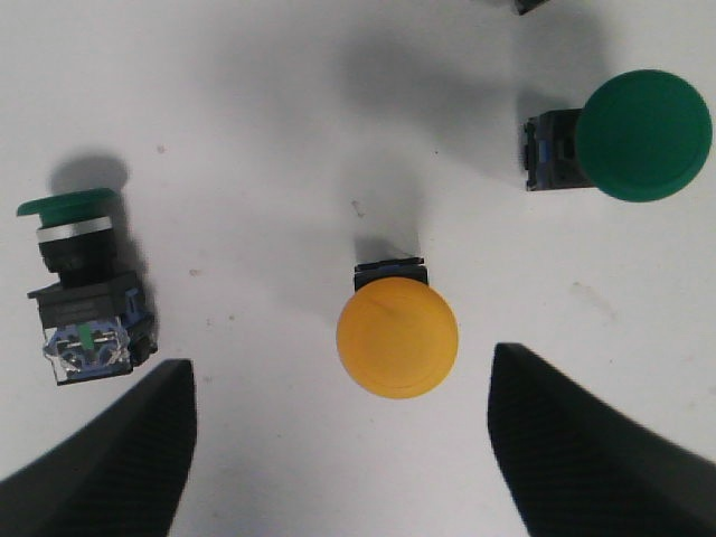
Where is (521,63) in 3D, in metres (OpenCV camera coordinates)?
(0.070, -0.078, 0.238)

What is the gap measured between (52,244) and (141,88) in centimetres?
8.1

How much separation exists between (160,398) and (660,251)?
8.76 inches

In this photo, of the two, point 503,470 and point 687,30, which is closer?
point 503,470

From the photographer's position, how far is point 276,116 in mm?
249

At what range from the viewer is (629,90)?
16.9 centimetres

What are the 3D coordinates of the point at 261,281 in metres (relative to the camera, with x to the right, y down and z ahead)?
(-0.044, 0.017, 0.247)

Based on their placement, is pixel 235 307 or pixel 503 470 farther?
pixel 235 307

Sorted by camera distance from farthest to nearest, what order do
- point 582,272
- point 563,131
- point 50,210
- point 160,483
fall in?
point 582,272
point 50,210
point 563,131
point 160,483

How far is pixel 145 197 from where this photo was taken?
0.827 ft

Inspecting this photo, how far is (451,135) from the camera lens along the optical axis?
9.57 inches

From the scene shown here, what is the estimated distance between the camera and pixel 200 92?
9.85 inches

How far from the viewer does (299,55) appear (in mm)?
246

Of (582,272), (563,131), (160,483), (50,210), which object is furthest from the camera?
(582,272)

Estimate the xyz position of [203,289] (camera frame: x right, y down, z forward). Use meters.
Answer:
(-0.070, 0.021, 0.249)

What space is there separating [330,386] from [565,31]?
0.187m

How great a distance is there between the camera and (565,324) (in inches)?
9.69

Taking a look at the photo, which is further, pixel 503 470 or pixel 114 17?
pixel 114 17

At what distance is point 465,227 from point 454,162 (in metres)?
0.029

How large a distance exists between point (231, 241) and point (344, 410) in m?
0.093

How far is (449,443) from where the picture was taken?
0.825 ft

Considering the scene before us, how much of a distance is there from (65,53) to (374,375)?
206 mm

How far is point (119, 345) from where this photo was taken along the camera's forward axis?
22.6 cm
